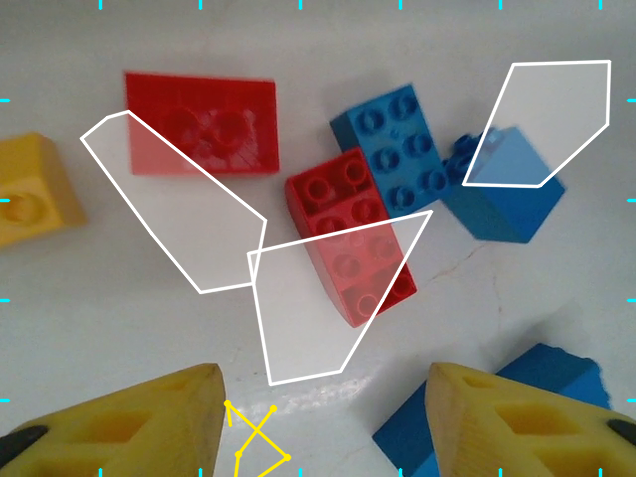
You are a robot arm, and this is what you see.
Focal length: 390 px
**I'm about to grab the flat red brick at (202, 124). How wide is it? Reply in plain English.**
Somewhere near 0.031 metres.

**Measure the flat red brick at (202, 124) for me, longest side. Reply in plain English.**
Around 0.047 metres, longest side.

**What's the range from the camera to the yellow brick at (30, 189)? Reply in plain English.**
0.108 metres.

